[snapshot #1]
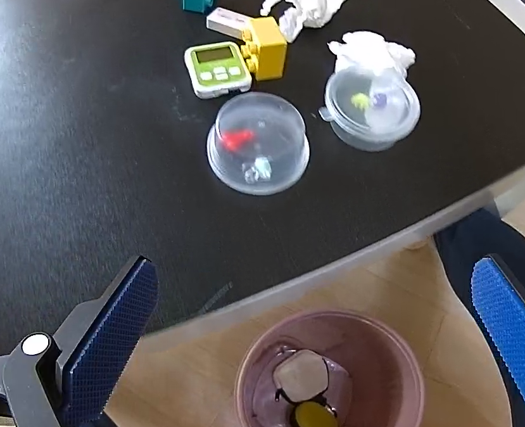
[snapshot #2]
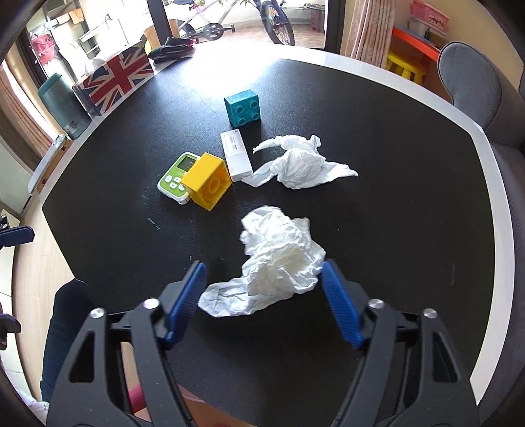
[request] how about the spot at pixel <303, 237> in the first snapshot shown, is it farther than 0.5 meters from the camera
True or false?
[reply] false
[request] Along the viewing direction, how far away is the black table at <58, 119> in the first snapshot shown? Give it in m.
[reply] 0.23
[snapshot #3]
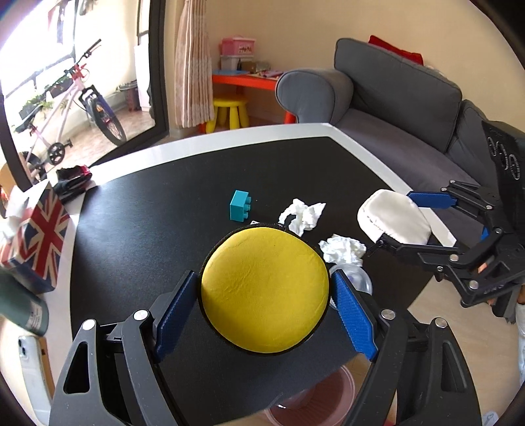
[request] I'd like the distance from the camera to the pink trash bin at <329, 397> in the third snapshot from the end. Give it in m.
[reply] 0.56
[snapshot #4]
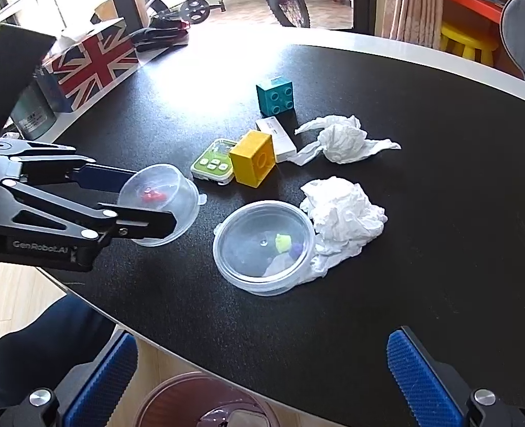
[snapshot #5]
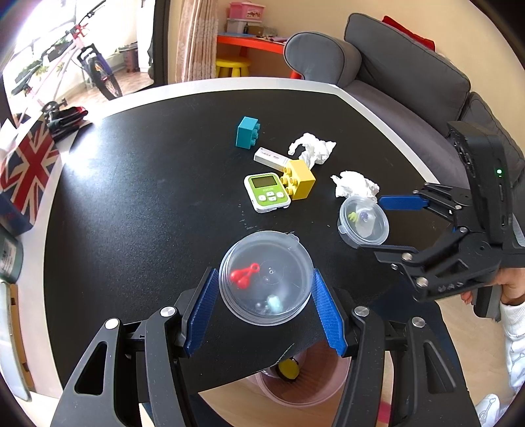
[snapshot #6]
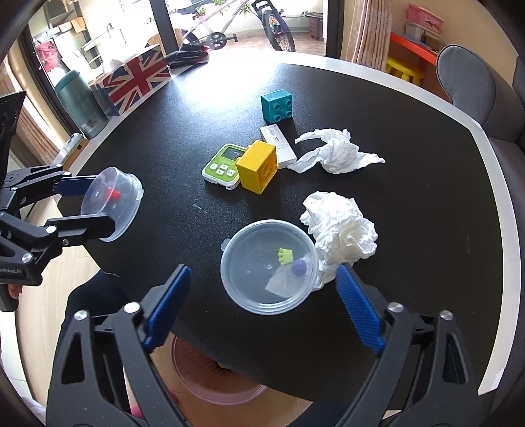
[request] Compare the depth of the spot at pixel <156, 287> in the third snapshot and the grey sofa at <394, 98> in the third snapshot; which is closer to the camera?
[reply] spot at pixel <156, 287> in the third snapshot
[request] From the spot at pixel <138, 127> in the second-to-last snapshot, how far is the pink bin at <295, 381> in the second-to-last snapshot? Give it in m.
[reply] 0.68
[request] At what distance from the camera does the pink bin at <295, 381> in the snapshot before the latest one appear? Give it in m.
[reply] 0.42
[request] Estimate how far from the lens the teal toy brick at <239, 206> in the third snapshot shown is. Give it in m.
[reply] 0.27
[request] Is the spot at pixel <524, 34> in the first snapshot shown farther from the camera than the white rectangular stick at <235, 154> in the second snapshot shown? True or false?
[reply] true
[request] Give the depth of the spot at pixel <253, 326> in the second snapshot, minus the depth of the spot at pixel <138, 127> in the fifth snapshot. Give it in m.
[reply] -0.13
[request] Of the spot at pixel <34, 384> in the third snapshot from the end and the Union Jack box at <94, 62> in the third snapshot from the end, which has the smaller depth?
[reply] spot at pixel <34, 384> in the third snapshot from the end
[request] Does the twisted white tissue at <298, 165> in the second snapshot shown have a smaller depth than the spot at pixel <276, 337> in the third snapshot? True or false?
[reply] false
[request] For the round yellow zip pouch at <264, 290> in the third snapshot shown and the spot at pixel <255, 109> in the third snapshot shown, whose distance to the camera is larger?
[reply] spot at pixel <255, 109> in the third snapshot shown
